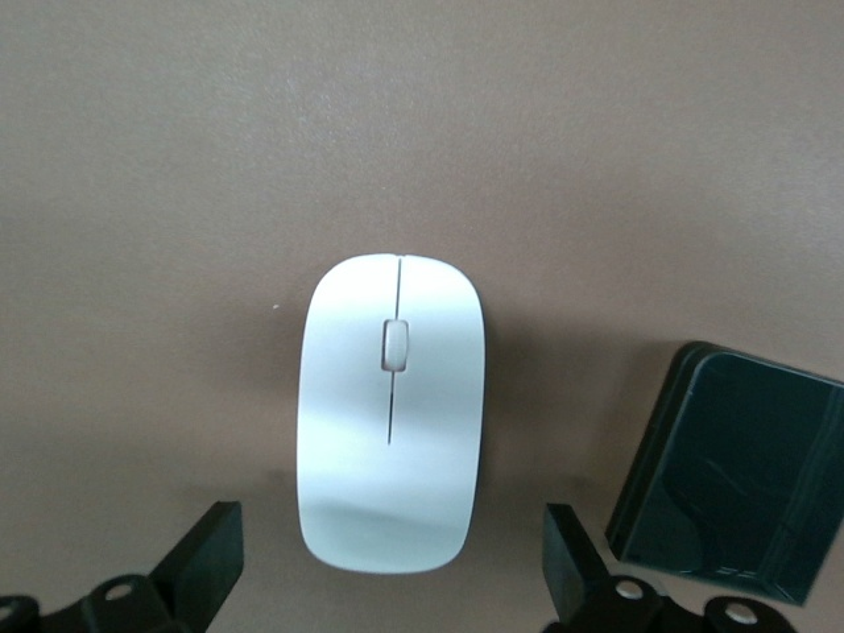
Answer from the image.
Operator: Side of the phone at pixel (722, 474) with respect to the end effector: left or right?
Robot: right
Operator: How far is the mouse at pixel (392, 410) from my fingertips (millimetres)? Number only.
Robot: 35
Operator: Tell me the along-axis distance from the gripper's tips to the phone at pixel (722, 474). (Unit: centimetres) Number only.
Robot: 1
